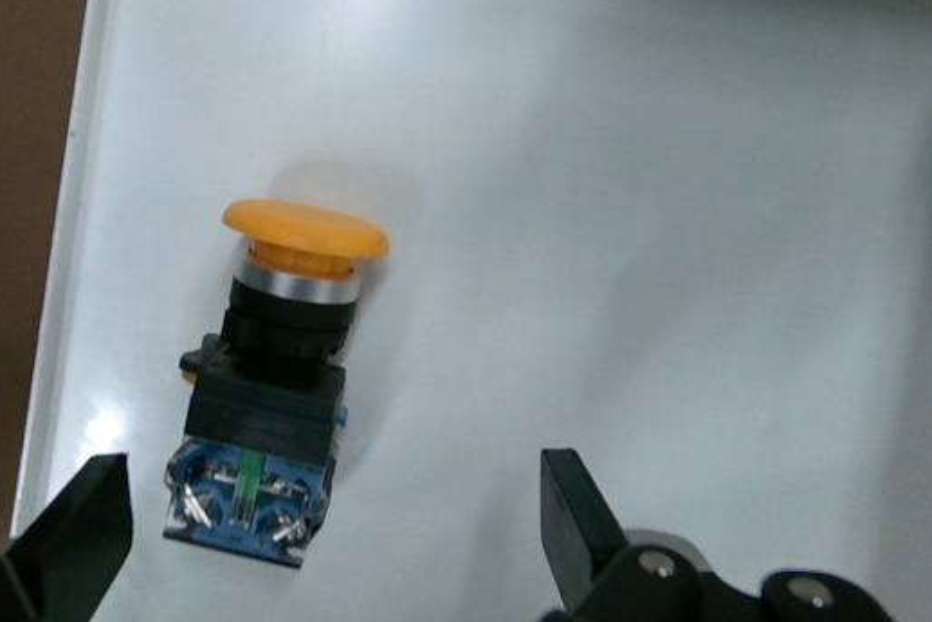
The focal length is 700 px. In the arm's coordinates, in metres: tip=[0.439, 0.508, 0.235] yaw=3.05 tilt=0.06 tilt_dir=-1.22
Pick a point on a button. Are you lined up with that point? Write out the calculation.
Button: at (273, 368)
Spot straight below the gripper: (337, 452)
Offset right in the image ≈ -0.016 m
Offset up in the image ≈ 0.020 m
Image right, in the arm's axes = (cos(yaw), sin(yaw)) = (cos(3.05), sin(3.05)) = (-0.996, 0.091)
Image up, in the arm's axes = (-sin(yaw), cos(yaw)) = (-0.091, -0.996)
Move = offset right × image right + offset up × image up = -0.016 × (-0.996, 0.091) + 0.020 × (-0.091, -0.996) = (0.014, -0.021) m
New position = tip + move = (0.439, 0.508) + (0.014, -0.021) = (0.453, 0.487) m
Distance to move = √(0.014² + (-0.021)²) = 0.025 m
Lined up (within 0.02 m)? 0.025 ≥ 0.02, so no
